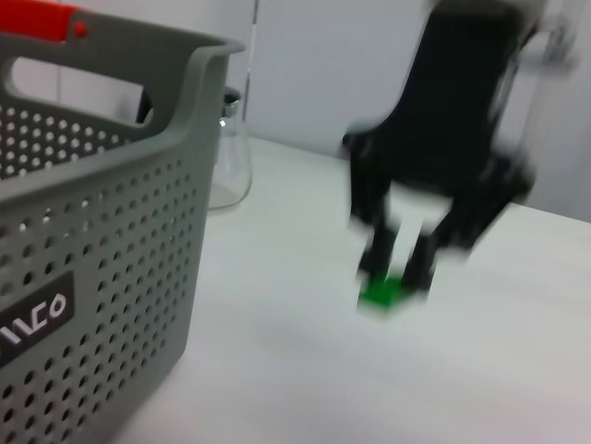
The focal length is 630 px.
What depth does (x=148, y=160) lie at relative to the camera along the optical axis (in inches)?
10.23

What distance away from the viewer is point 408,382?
401mm

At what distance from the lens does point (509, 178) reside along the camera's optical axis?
322mm

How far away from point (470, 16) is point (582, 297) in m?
0.34

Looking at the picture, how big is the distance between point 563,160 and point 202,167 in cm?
66.7

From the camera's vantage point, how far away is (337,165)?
85.2 centimetres

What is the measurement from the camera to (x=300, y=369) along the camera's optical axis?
39.4 cm

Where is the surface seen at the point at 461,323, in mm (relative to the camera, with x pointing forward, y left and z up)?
(485, -126, -78)

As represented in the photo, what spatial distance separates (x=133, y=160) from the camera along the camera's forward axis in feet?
0.80

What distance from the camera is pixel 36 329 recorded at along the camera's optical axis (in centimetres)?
22.5

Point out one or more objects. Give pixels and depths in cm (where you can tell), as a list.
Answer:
- green block (383,294)
- bin wall (68,307): 24.0 cm

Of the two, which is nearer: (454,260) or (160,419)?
(160,419)

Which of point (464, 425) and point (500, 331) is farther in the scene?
point (500, 331)

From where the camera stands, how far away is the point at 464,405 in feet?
1.27

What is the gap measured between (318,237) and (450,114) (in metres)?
0.29

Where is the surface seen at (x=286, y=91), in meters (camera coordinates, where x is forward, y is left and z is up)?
(0.898, 0.013, 0.188)

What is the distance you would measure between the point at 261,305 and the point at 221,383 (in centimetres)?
10.1

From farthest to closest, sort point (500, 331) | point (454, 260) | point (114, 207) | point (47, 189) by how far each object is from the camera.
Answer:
point (454, 260), point (500, 331), point (114, 207), point (47, 189)
